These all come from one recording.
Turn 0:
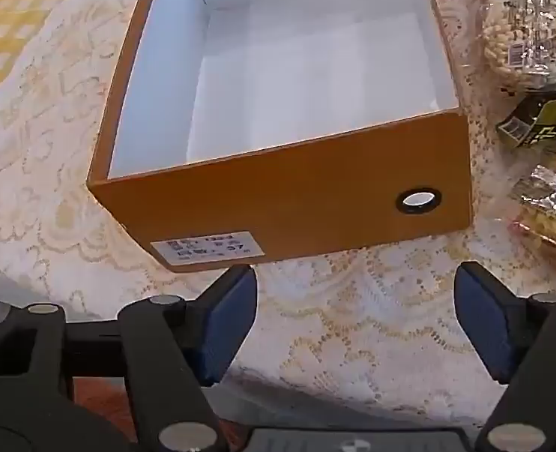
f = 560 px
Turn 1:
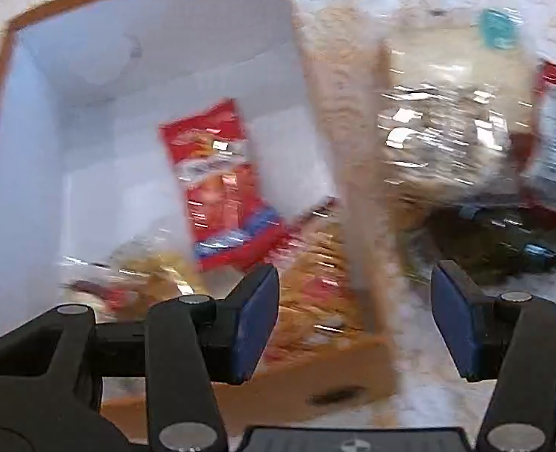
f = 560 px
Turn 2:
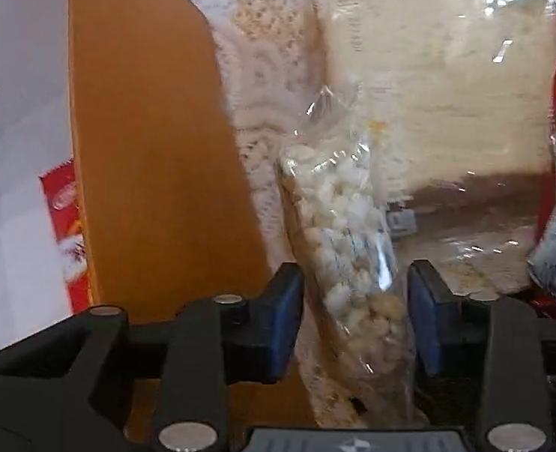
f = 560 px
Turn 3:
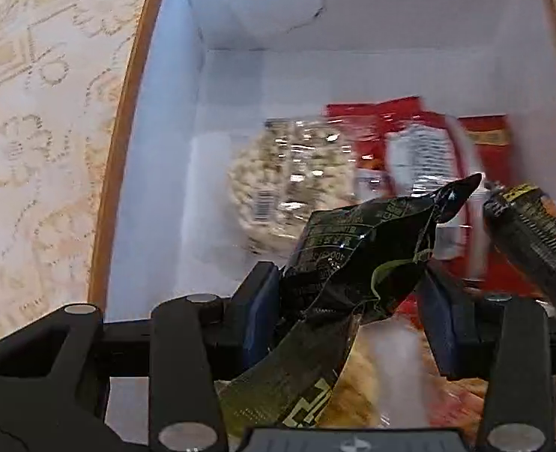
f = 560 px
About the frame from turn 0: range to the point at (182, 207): 317 millimetres
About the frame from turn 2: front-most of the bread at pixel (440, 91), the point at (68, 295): the bread at pixel (440, 91)
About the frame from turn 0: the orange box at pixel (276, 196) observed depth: 308 millimetres
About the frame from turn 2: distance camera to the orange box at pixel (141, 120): 183 millimetres
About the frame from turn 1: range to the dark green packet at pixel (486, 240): 305 millimetres
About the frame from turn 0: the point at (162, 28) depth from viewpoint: 429 millimetres
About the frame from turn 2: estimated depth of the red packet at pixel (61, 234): 287 millimetres
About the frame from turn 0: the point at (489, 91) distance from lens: 391 millimetres
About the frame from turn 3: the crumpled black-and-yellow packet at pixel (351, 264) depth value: 130 millimetres
